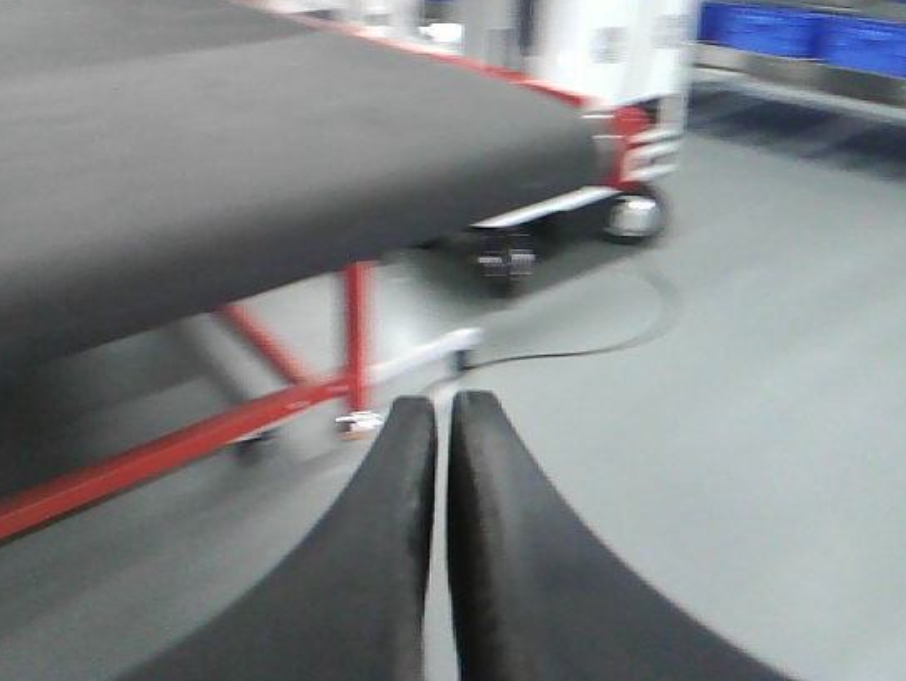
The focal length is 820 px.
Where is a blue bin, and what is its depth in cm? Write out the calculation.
Pixel: (876, 46)
Endpoints: (893, 74), (897, 24)
Size in pixels = √((897 - 893)² + (74 - 24)²) = 50 px
Physical size ≈ 15.9 cm
Depth = focal length · physical size / size in pixels = 820 · 15.9 / 50 = 260.8 cm
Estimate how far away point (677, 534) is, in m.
1.385
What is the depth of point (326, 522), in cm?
8.2
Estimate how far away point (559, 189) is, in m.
0.880
